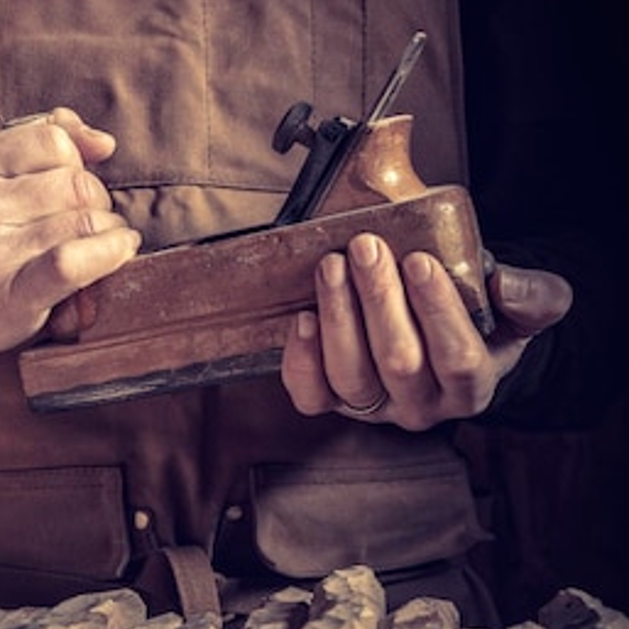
**Question:** distance camera the leather apron seen at (x=189, y=91)
Reply in plain English.
**Answer:** In this image, the depth of the leather apron seen at (x=189, y=91) is roughly 70 cm.

**Question:** Would you mind estimating how wide the wooden hand plane seen at (x=255, y=272) is? Reply in plain English.
**Answer:** To grasp the wooden hand plane seen at (x=255, y=272), the gripper must open about 6 cm.

**Question:** How long do you think the wooden hand plane seen at (x=255, y=272) is? Reply in plain English.
**Answer:** At full length, the wooden hand plane seen at (x=255, y=272) measures close to 22 cm.

**Question:** what depth is the wooden hand plane seen at (x=255, y=272) at
Reply in plain English.
**Answer:** In camera coordinates, the wooden hand plane seen at (x=255, y=272) has a depth of 58 cm.

**Question:** I'm wondering how far the leather apron seen at (x=189, y=91) is from the wooden hand plane seen at (x=255, y=272). Reply in plain English.
**Answer:** The 3D distance between the wooden hand plane seen at (x=255, y=272) and the leather apron seen at (x=189, y=91) comes to 17 cm.

